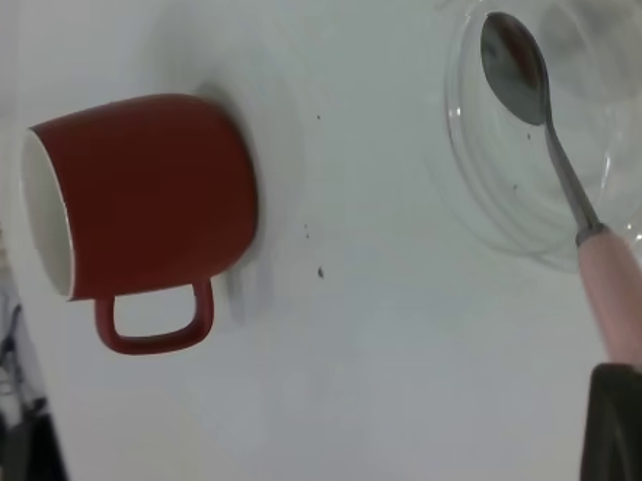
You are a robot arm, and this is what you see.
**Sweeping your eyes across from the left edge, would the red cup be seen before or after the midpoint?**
before

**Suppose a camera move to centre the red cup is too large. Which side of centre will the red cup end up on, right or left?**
right

